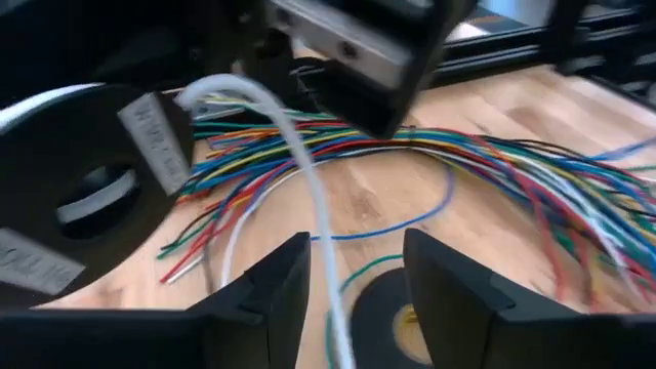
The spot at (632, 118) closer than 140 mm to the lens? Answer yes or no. no
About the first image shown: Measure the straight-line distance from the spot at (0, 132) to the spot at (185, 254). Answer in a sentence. Taking depth into account, the spot at (0, 132) and the spot at (185, 254) are 176 mm apart.
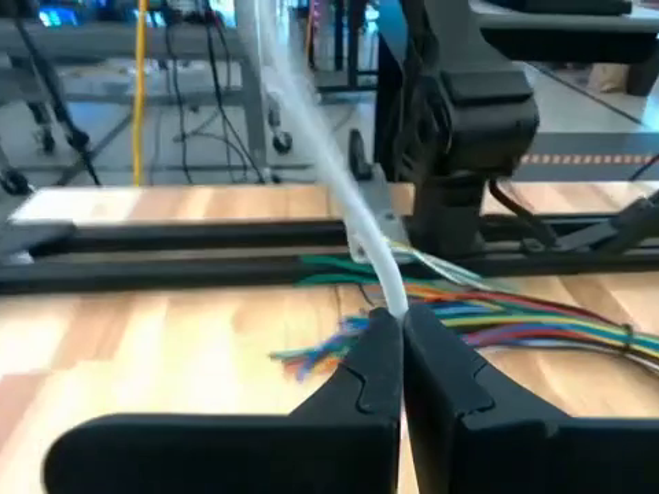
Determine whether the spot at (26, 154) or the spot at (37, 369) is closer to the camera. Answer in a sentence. Of the spot at (26, 154) and the spot at (37, 369), the shallower in depth is the spot at (37, 369).
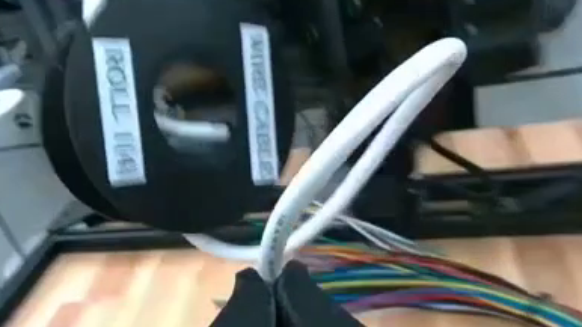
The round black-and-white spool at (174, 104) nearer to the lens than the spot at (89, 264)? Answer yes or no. yes
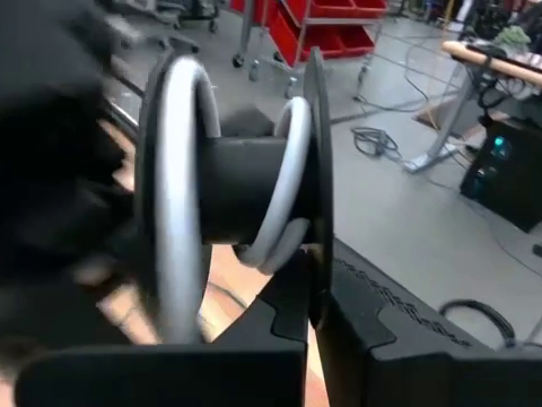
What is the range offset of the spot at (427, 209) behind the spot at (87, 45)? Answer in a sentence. The additional distance from the camera to the spot at (427, 209), beyond the spot at (87, 45), is 1923 mm.
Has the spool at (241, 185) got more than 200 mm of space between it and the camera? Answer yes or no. no
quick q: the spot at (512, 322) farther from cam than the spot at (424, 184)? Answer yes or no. no
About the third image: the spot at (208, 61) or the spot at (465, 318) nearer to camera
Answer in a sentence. When the spot at (208, 61) and the spot at (465, 318) are compared by distance to the camera, the closer is the spot at (208, 61).
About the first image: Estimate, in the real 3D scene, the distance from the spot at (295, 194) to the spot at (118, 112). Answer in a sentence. A string stretched from the spot at (295, 194) to the spot at (118, 112) would measure 188 mm.
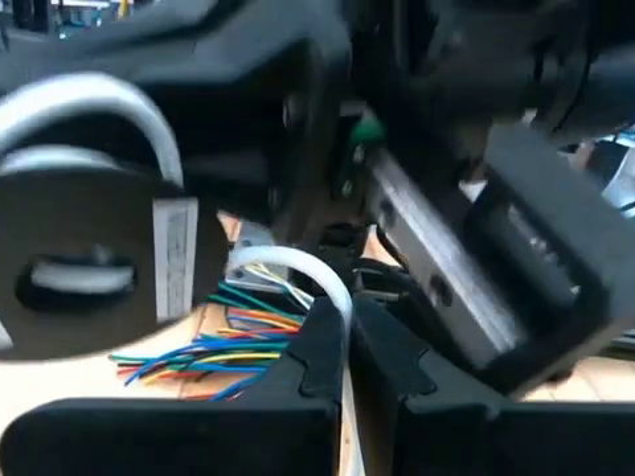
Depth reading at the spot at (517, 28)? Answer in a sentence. The range from the camera to the spot at (517, 28) is 102 mm.
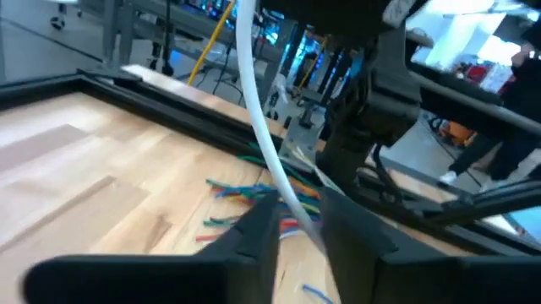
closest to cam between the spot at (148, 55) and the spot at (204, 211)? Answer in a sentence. From the camera's viewpoint, the closer of the spot at (148, 55) and the spot at (204, 211) is the spot at (204, 211).
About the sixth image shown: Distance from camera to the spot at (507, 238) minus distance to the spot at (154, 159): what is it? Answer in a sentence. From the camera, the spot at (507, 238) is more distant than the spot at (154, 159) by 89 mm.
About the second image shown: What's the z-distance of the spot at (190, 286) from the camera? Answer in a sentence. Relative to the camera, the spot at (190, 286) sits at a depth of 355 mm.
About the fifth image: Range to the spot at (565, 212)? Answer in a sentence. The distance from the camera to the spot at (565, 212) is 56 mm.
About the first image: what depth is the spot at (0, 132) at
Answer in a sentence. The photo places the spot at (0, 132) at a depth of 63 mm.
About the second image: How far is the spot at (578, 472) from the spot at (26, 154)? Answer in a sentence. The distance from the spot at (578, 472) to the spot at (26, 154) is 2925 mm.
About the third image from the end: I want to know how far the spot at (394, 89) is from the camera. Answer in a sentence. From where the picture was taken, the spot at (394, 89) is about 3592 mm away.
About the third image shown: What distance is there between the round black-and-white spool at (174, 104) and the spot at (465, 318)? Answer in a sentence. The round black-and-white spool at (174, 104) and the spot at (465, 318) sit about 292 mm from each other.
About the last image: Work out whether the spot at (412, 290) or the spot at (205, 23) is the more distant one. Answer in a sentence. Depth comparison of the spot at (412, 290) and the spot at (205, 23): the farther is the spot at (205, 23).
